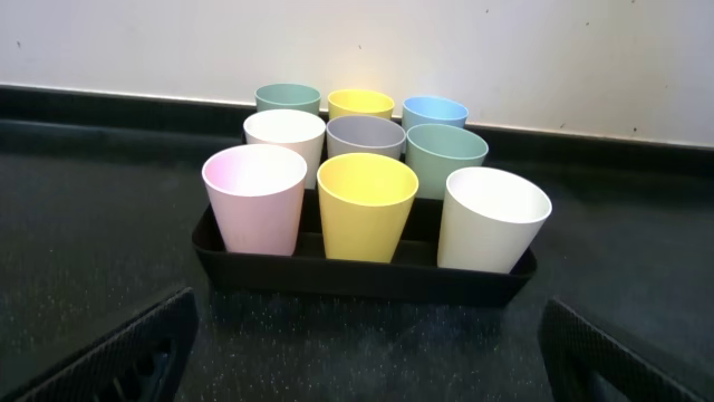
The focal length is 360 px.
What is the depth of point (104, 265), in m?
0.292
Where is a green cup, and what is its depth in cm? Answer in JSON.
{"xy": [450, 140], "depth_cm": 36.7}
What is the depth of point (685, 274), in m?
0.344
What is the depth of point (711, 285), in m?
0.335
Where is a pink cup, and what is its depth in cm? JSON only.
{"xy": [253, 173], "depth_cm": 29.5}
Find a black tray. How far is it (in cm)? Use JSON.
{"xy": [407, 279], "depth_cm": 26.4}
